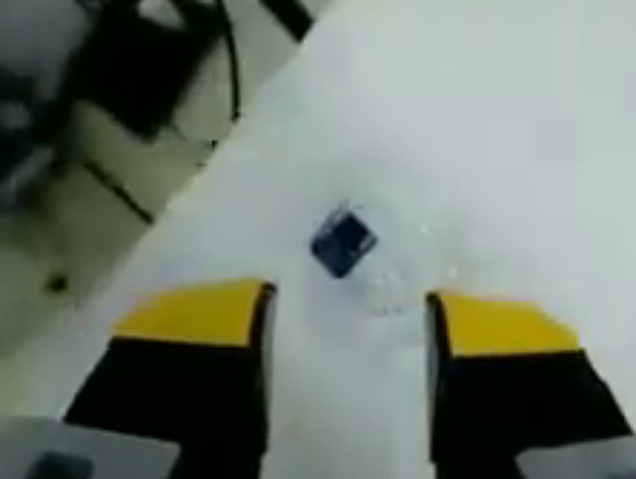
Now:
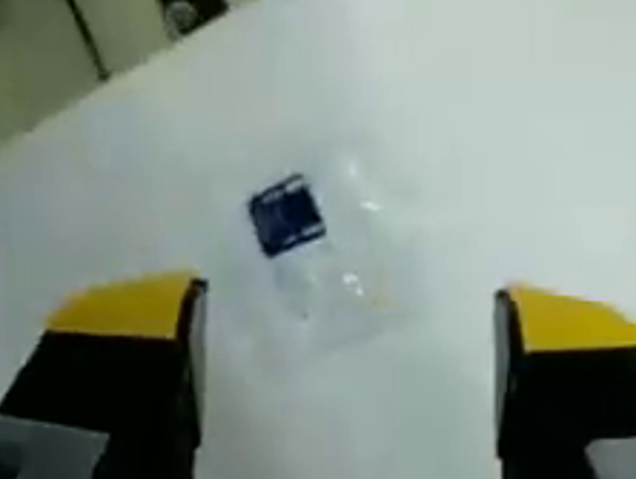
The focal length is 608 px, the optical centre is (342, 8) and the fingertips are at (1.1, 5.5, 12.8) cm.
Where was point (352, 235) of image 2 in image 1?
[402, 238]
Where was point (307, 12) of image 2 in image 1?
[312, 80]
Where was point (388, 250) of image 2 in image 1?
[435, 235]
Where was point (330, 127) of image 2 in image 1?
[358, 163]
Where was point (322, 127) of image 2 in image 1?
[351, 166]
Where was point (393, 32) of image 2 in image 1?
[381, 66]
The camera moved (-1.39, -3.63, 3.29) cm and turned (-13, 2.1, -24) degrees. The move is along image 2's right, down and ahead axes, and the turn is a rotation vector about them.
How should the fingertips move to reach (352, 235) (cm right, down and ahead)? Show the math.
Same point in image 1: (402, 238)
Lens distortion: large, but it mostly cancels out here
With the camera's turn undone = (402, 238) rotated by (13, -2.1, 24) degrees = (312, 94)
Shift in y = 94 - 235 = -141 px
Pixels from centre = 94 - 8 = 86 px
Depth = (focal length * move down - pixels from centre * move ahead) / shift = (608 * (-3.63) - 86 * 3.29) / (-141) = (-2207.04 - 282.94) / (-141) = -2489.98 / (-141) = 17.7 cm
Right of the camera ~ 0.3 cm
Down from the camera ~ 6.9 cm
Offset = (right, down, depth) - fingertips = (0.3, 6.9, 17.7) - (1.1, 5.5, 12.8) = (-0.8, 1.4, 4.9) cm
Between the fingers? no
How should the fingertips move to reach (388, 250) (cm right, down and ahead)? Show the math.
Same point in image 1: (435, 235)
Lens distortion: large, but it mostly cancels out here
With the camera's turn undone = (435, 235) rotated by (13, -2.1, 24) degrees = (341, 103)
Shift in y = 103 - 250 = -147 px
Pixels from centre = 103 - 8 = 95 px
Depth = (focal length * move down - pixels from centre * move ahead) / shift = (608 * (-3.63) - 95 * 3.29) / (-147) = (-2207.04 - 312.55) / (-147) = -2519.59 / (-147) = 17.1 cm
Right of the camera ~ 1.4 cm
Down from the camera ~ 7.2 cm
Offset = (right, down, depth) - fingertips = (1.4, 7.2, 17.1) - (1.1, 5.5, 12.8) = (0.3, 1.7, 4.3) cm
Between the fingers? no
